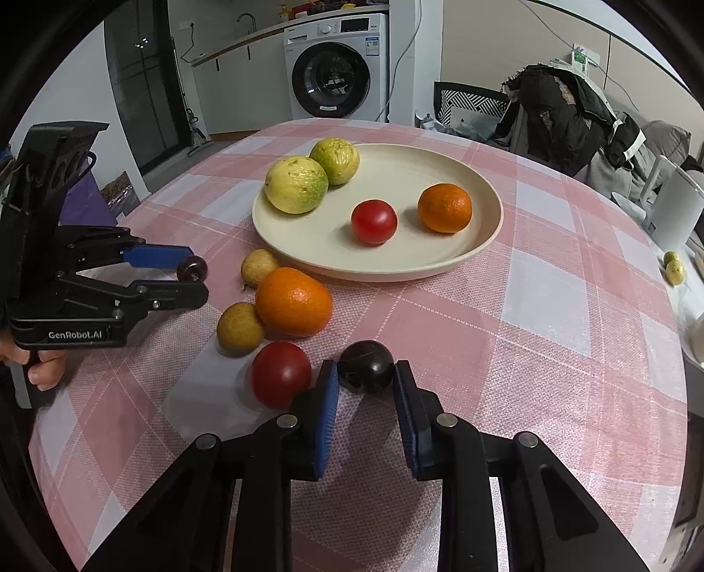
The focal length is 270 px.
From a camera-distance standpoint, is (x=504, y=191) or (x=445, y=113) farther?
(x=445, y=113)

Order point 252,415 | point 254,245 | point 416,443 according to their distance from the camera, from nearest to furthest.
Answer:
point 416,443, point 252,415, point 254,245

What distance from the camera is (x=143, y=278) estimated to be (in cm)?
17.6

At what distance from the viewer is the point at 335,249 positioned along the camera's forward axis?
0.592ft

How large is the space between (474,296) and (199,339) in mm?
168

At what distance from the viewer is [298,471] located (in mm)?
61

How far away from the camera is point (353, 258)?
174 mm

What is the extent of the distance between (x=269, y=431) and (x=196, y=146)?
265.6 cm

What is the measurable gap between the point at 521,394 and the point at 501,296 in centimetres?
6.2

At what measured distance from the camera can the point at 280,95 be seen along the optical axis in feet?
4.443

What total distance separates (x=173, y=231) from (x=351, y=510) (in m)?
0.280

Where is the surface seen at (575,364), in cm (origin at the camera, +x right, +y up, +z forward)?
(12.4, -3.6, 11.9)

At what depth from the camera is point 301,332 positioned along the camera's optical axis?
128 millimetres

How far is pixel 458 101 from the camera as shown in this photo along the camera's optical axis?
1311 mm

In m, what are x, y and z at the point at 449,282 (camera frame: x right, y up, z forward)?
(0.052, 0.013, 0.158)

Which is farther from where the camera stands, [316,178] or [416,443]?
[316,178]

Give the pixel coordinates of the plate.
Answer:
[482, 242]

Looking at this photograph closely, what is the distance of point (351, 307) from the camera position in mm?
149
